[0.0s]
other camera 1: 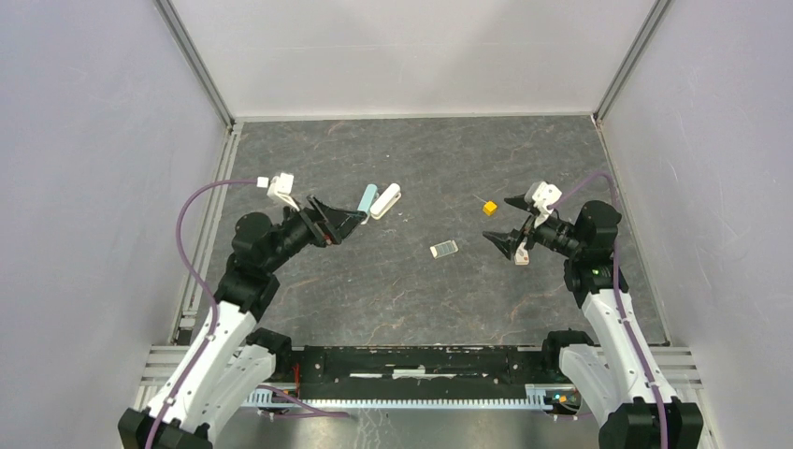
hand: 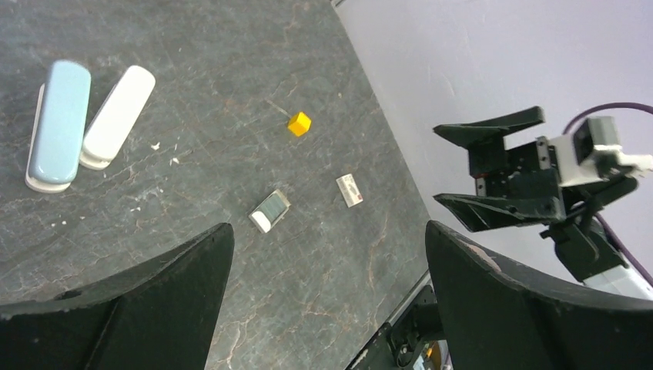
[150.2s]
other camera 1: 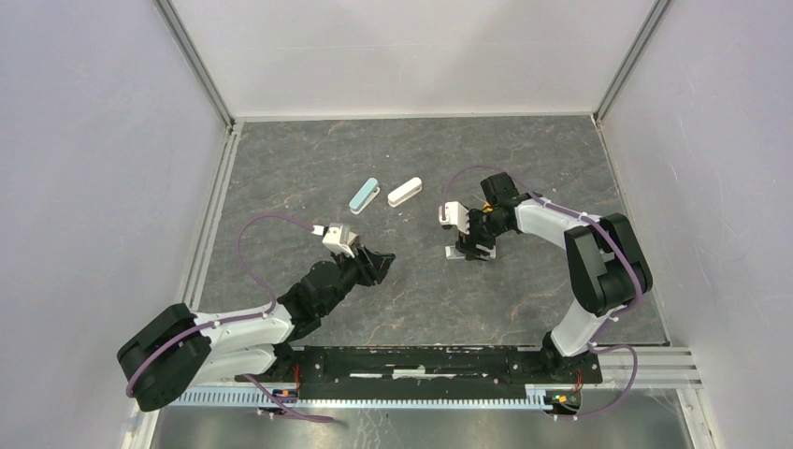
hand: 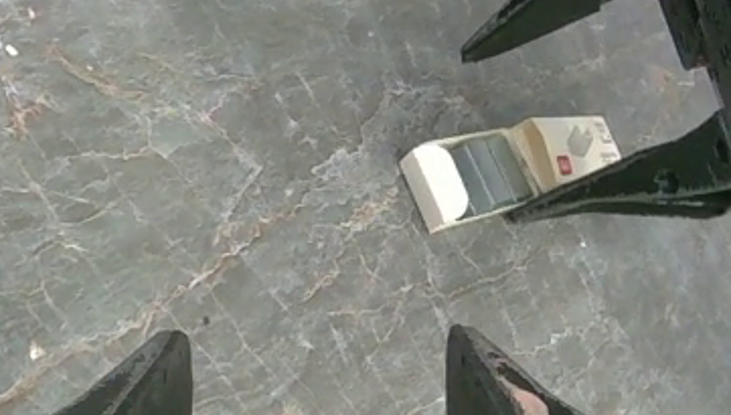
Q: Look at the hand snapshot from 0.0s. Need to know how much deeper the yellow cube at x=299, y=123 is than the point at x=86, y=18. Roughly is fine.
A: The yellow cube at x=299, y=123 is farther by 176 mm.
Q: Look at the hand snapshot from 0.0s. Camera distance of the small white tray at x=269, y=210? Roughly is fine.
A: 437 mm, roughly.
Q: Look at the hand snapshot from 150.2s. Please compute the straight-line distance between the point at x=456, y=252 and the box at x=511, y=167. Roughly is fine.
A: It's about 44 mm.
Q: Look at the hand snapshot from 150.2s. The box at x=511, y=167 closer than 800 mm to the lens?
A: Yes.
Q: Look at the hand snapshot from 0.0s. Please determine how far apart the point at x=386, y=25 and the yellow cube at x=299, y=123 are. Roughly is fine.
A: 472 mm or so.
